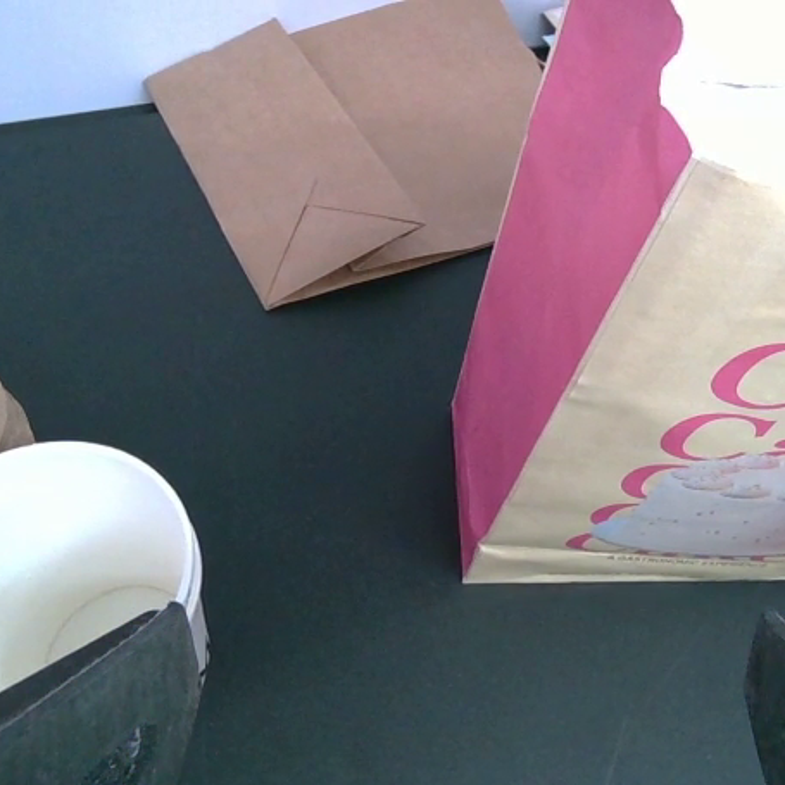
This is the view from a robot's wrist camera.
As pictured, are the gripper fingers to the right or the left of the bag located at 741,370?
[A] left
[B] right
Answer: [A] left
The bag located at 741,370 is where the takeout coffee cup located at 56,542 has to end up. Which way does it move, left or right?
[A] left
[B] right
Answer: [B] right
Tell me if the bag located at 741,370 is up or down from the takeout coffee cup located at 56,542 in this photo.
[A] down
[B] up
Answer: [B] up
